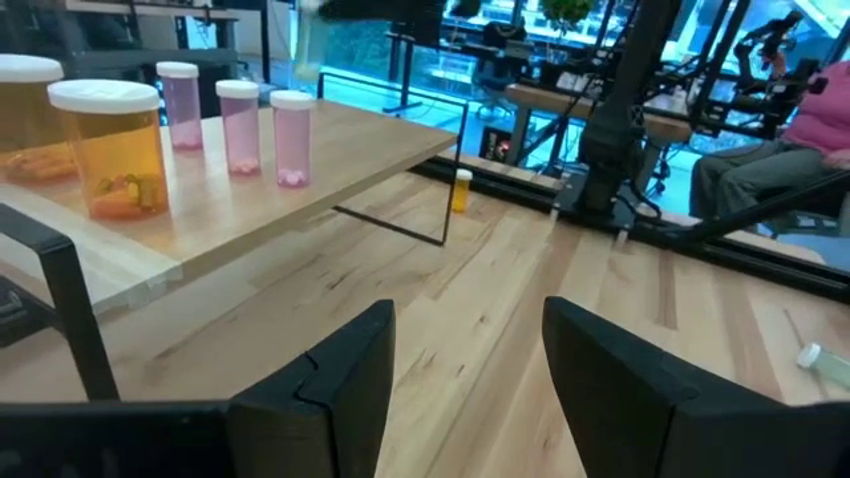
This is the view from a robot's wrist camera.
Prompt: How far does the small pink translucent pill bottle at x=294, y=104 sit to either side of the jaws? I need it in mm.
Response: left by 98mm

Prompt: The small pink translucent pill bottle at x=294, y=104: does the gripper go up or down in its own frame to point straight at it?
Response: up

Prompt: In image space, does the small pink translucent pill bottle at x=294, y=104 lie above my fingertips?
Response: yes

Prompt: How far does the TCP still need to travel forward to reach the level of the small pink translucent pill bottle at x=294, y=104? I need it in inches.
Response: 8in

